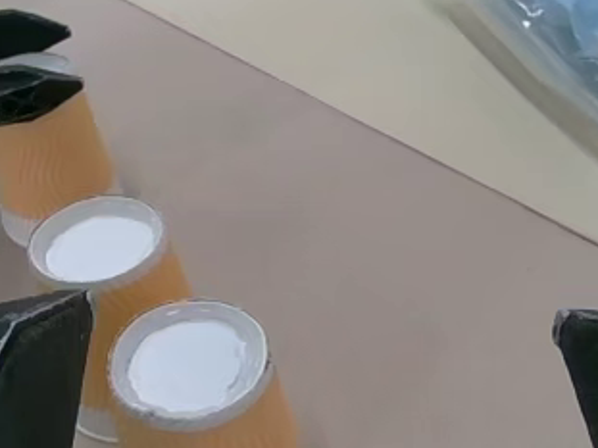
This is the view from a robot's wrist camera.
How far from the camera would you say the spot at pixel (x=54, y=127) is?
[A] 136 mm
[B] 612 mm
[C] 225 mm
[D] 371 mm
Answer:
D
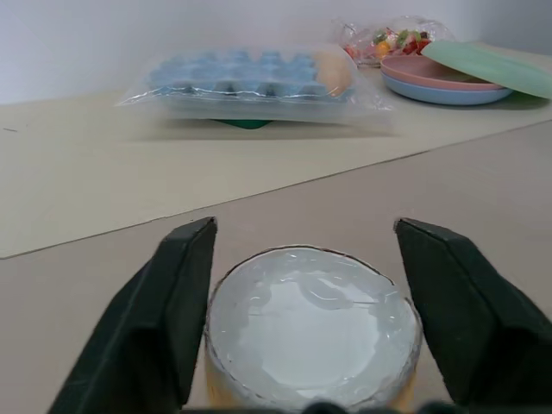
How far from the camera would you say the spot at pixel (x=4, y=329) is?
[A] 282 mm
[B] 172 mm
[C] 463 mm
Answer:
B
